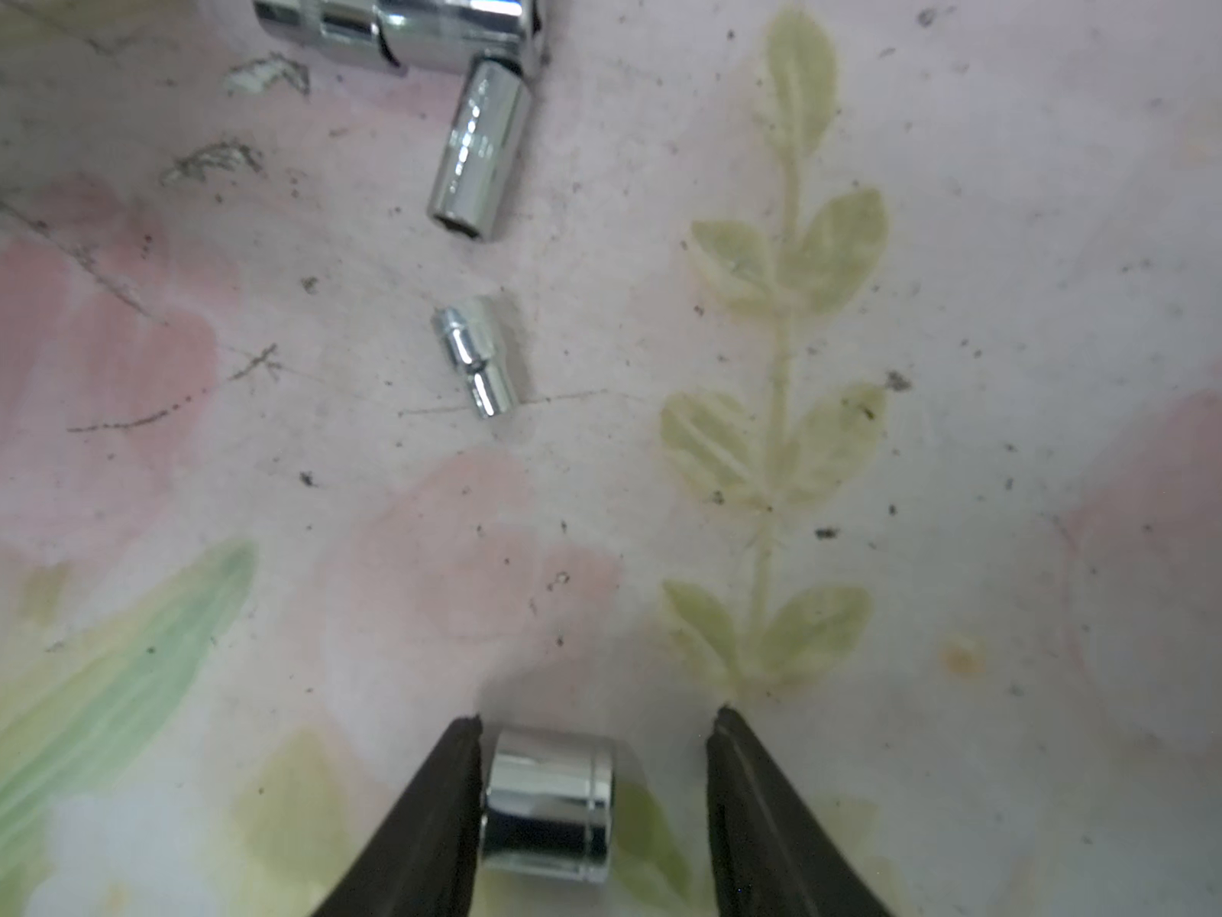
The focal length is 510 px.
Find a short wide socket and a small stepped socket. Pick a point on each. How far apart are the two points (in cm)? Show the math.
Short wide socket: pixel (549, 801), depth ≈ 8.7 cm
Small stepped socket: pixel (475, 361), depth ≈ 9.5 cm
Offset across the image ≈ 7.2 cm
Depth offset = 9.5 - 8.7 = 0.8 cm
Total distance = sqrt(offset across the image^2 + depth offset^2) = sqrt(7.2^2 + 0.8^2) = 7.2 cm
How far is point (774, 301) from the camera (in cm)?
9.6
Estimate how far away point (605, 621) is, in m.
0.10
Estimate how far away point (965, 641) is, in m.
0.10
